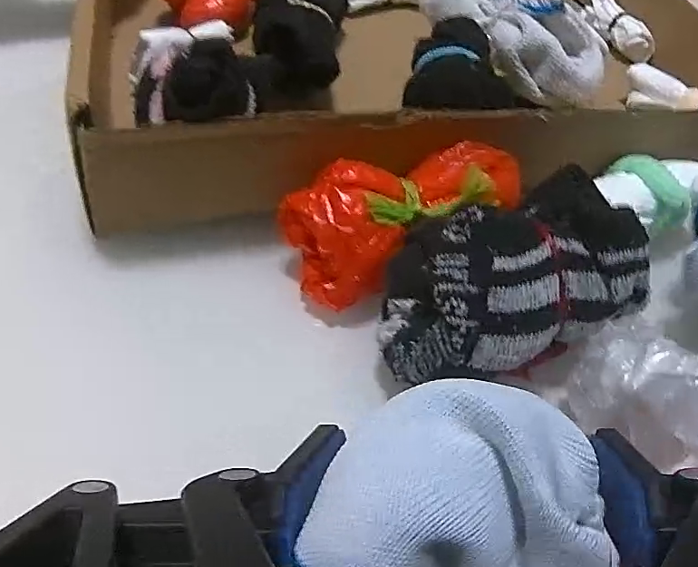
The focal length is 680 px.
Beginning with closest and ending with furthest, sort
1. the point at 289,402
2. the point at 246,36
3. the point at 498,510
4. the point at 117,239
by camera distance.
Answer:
the point at 498,510 → the point at 289,402 → the point at 117,239 → the point at 246,36

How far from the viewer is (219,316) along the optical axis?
0.204m

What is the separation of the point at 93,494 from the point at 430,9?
27.4cm

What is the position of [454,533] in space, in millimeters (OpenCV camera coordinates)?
(16, 39, 100)

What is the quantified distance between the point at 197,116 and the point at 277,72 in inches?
2.60

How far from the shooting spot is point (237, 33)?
0.984 ft

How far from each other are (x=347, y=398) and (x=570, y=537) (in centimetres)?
9.5

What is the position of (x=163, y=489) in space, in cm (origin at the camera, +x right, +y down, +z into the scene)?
(-4.9, 5.2, 16.3)

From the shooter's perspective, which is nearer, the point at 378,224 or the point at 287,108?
the point at 378,224

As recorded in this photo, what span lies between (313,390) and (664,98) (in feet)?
0.752

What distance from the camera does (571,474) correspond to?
0.108 m

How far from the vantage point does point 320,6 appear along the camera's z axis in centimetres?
29.5

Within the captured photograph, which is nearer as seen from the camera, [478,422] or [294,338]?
[478,422]

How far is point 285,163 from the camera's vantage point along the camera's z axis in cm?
21.1

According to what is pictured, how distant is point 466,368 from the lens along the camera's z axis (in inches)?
6.45

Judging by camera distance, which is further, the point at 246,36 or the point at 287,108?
the point at 246,36

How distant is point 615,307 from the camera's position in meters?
0.183

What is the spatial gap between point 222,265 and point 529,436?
0.440 ft

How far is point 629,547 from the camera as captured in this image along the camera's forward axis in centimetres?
9.4

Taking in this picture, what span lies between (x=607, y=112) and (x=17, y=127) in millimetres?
237

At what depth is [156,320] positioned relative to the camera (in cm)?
20.0

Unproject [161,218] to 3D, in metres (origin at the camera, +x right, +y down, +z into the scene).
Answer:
(-0.062, -0.021, 0.215)

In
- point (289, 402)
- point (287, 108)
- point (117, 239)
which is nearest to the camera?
point (289, 402)
